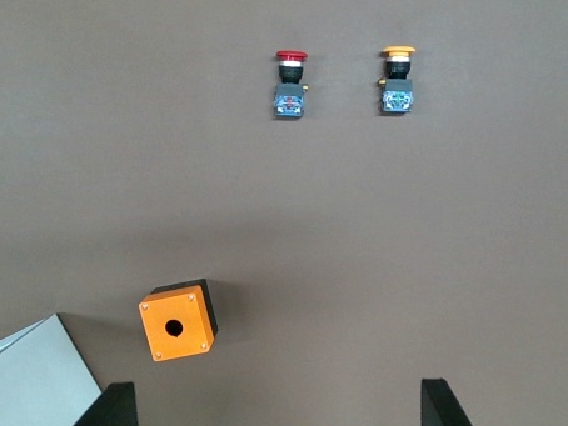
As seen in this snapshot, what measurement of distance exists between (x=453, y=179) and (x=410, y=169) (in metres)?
0.057

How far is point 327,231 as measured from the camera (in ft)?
2.074

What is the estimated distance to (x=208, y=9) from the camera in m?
0.595

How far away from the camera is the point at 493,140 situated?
600 mm

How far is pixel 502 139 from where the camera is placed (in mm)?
599

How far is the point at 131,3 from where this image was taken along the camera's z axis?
1.968 feet

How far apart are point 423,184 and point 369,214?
0.079 metres

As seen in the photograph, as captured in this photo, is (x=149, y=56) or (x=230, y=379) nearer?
(x=149, y=56)

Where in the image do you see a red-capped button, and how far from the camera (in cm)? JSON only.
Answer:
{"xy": [289, 83], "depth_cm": 58.2}

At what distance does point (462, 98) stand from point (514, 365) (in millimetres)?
371

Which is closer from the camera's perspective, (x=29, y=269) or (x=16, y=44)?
(x=16, y=44)

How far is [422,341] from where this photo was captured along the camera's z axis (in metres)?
0.649

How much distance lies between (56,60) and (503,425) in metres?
0.771

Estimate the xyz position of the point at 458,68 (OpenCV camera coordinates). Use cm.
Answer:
(21.7, -18.0, 58.8)

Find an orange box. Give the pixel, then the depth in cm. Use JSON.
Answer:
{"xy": [178, 320], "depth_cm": 61.0}

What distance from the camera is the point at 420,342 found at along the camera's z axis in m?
0.649

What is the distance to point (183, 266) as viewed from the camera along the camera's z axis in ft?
2.135

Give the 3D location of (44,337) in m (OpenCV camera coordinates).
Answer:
(-0.300, 0.157, 0.621)

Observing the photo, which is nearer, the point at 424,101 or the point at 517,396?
the point at 424,101
